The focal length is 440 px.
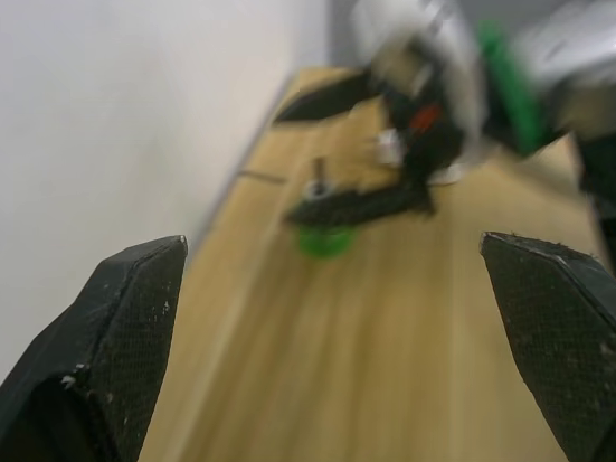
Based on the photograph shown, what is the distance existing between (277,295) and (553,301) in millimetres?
240

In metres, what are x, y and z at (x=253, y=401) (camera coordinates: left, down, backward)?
(0.032, 0.099, -0.258)

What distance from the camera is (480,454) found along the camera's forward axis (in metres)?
0.23

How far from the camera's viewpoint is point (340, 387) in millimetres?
261

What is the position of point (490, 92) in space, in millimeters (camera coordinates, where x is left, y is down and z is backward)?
(-86, -66, -207)

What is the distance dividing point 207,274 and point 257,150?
14.8cm

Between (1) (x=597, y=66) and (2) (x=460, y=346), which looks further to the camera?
(2) (x=460, y=346)

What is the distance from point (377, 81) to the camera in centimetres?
22.1

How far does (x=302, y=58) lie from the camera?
534mm

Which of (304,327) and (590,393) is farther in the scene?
(304,327)

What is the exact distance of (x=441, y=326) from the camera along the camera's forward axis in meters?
0.29

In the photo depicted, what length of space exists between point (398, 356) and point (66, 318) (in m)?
0.24

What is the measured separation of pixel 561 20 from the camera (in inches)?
8.01

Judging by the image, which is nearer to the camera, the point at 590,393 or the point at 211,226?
the point at 590,393

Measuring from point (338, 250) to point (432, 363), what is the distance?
0.337 ft

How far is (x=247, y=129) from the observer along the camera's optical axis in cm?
40.9

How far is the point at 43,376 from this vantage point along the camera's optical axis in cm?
5.7

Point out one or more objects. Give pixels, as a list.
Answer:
- green liquid bottle (327, 238)
